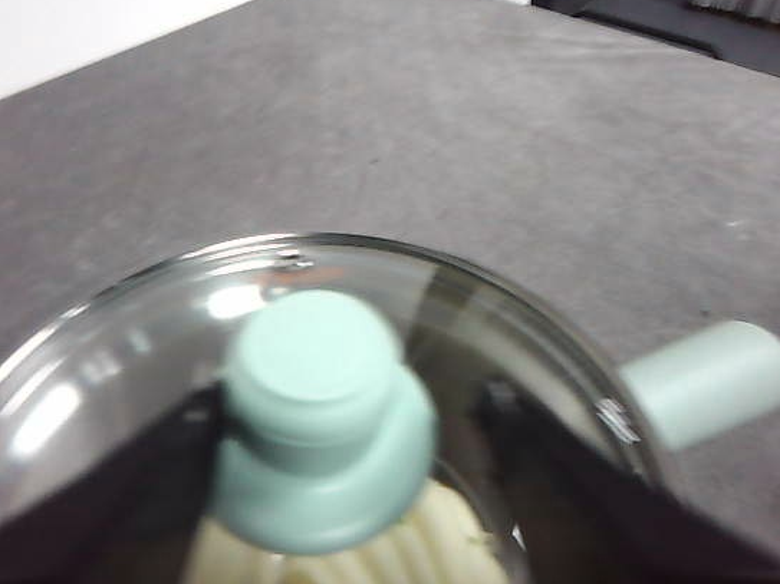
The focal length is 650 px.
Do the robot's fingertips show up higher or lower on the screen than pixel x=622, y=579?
Higher.
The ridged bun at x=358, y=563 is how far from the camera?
About 0.145 m.
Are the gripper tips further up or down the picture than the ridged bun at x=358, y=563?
Up.
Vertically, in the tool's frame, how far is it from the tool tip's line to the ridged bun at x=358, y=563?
0.047 m down.
